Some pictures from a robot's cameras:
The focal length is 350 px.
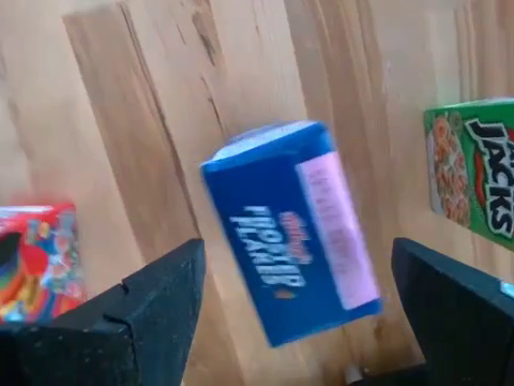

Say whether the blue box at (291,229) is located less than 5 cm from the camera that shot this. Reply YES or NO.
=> NO.
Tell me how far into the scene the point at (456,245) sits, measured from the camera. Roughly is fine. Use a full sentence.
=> Looking through the camera, the point at (456,245) is about 24 cm away.
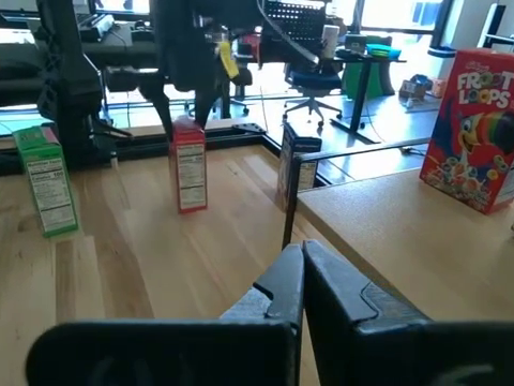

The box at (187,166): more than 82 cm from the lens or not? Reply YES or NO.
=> NO.
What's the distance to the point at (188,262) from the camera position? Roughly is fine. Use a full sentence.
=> In this image, the depth of the point at (188,262) is roughly 44 cm.
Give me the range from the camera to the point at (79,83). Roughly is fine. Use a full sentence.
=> The camera is separated from the point at (79,83) by 57 cm.
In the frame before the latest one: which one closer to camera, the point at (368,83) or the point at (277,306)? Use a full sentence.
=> The nearer to the camera, of the point at (368,83) and the point at (277,306), is the point at (277,306).
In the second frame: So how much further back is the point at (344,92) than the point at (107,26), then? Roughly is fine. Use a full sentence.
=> Along the depth axis, the point at (344,92) lies beyond the point at (107,26) by 267 cm.
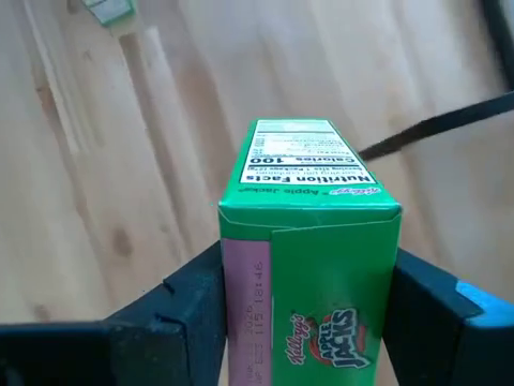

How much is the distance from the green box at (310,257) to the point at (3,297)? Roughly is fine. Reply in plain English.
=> Straight-line distance, the green box at (310,257) to the point at (3,297): 43 cm.
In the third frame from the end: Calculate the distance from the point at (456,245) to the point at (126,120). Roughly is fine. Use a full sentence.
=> The point at (456,245) and the point at (126,120) are 24 cm apart.
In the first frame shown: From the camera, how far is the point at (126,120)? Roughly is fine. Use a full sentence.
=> In camera coordinates, the point at (126,120) has a depth of 22 cm.
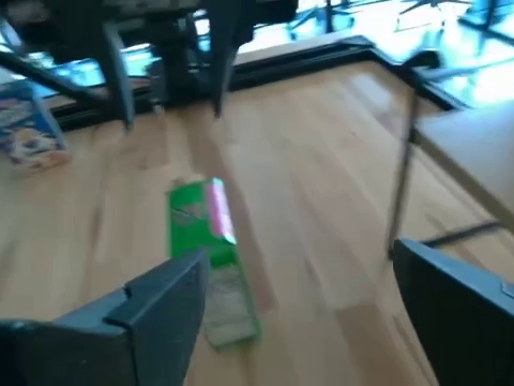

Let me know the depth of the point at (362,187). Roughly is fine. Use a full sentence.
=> In this image, the depth of the point at (362,187) is roughly 41 cm.
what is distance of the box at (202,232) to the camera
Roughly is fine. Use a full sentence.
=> The distance between the lens and the box at (202,232) is 22 cm.
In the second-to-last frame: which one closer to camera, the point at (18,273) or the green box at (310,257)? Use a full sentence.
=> Out of the point at (18,273) and the green box at (310,257), closest to the camera is the green box at (310,257).
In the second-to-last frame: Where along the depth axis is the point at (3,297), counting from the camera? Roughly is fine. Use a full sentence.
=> The depth of the point at (3,297) is 38 cm.
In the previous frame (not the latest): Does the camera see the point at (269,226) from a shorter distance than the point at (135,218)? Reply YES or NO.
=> YES.
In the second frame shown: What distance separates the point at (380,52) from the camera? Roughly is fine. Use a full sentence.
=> The estimated depth of the point at (380,52) from the camera is 314 cm.
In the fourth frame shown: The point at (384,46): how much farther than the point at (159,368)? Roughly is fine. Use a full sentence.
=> The front-to-back separation from the point at (159,368) back to the point at (384,46) is 60 cm.
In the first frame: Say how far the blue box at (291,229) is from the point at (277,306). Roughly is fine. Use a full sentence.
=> The segment joining the blue box at (291,229) and the point at (277,306) has a length of 3 cm.
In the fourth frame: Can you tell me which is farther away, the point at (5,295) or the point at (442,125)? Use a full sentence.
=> Between the point at (5,295) and the point at (442,125), the one lying at greater depth is the point at (5,295).
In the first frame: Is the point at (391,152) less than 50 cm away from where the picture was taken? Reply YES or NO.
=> YES.
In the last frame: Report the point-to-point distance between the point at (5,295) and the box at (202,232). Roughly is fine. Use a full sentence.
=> Going straight from the point at (5,295) to the box at (202,232) covers 29 cm.
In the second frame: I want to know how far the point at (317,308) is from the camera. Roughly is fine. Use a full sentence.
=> Measured from the camera, the point at (317,308) is 8 cm away.
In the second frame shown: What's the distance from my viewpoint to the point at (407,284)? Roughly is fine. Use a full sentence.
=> The estimated depth of the point at (407,284) from the camera is 21 cm.
